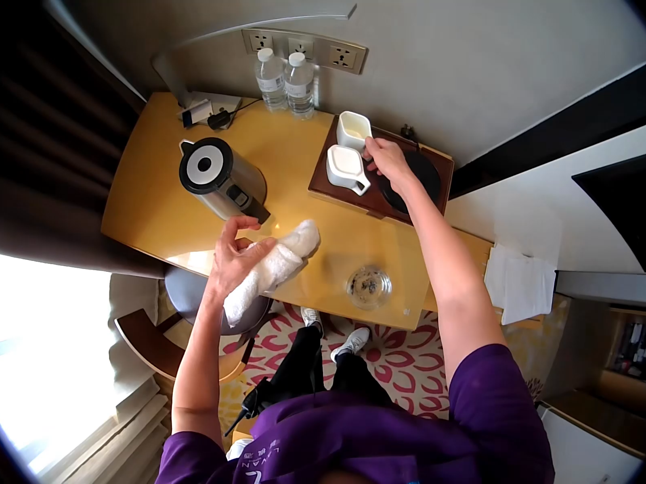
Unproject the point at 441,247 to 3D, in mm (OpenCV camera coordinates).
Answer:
(176, 8, 340)

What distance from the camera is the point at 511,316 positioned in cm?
99.4

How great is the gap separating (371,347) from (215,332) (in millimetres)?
1161

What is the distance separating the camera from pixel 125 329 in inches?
21.84

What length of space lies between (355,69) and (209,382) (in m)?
0.643

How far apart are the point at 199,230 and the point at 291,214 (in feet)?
1.472

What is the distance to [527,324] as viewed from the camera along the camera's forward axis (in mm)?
1310

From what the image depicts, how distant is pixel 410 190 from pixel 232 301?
344mm

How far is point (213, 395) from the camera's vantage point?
1.118 feet

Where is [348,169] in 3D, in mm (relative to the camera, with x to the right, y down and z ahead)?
(49, -145, 478)

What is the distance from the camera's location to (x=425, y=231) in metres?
0.372

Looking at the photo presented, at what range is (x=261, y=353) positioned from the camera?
1.296m

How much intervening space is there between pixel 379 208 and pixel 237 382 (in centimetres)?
135.0

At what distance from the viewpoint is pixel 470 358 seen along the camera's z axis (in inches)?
8.46

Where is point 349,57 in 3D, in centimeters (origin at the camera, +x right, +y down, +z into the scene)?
(4.6, -36.0, 38.3)

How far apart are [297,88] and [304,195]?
0.254m

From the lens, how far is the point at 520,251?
0.996 metres

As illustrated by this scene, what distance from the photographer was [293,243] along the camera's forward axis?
41.7 centimetres
